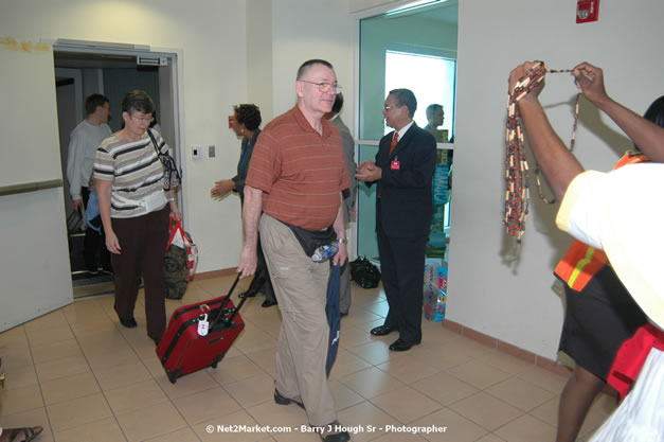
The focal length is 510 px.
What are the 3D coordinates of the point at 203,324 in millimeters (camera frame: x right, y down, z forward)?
(-689, 558, 2750)

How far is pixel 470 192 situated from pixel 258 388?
6.14 ft

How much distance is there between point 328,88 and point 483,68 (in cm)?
142

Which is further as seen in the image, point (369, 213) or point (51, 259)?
point (369, 213)

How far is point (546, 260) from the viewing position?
304 cm

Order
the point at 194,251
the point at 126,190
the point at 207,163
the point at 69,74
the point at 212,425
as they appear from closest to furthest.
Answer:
the point at 212,425 < the point at 126,190 < the point at 194,251 < the point at 207,163 < the point at 69,74

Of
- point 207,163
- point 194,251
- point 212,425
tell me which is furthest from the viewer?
point 207,163

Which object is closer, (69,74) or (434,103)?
(434,103)

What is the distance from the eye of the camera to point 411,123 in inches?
133

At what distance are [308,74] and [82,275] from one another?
3.81 metres

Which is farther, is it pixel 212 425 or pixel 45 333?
pixel 45 333

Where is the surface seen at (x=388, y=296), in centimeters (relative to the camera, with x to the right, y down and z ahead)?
(40, 53, 361)

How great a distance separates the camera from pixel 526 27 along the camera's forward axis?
9.95 ft

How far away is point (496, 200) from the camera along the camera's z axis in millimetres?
3334

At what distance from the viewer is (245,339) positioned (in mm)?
3572

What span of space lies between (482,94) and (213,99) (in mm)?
2632

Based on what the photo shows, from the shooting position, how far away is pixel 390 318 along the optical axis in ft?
12.1

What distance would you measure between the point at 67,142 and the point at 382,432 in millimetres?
6502

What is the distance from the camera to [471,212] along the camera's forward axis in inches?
138

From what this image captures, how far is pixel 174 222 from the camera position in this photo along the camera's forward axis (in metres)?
3.80

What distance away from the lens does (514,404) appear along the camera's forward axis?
8.98 ft

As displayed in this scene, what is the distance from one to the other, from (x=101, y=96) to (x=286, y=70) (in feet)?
5.79

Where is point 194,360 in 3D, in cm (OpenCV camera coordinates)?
(-78, 79, 289)
